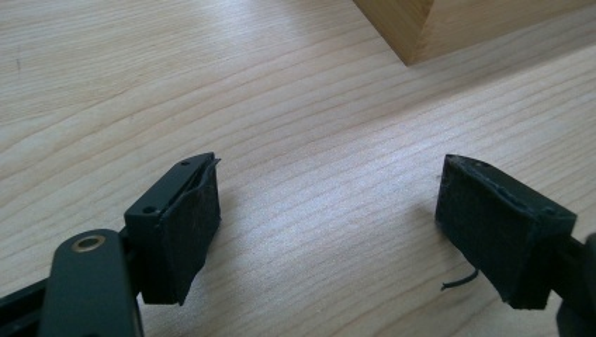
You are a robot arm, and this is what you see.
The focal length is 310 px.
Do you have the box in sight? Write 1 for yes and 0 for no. 1
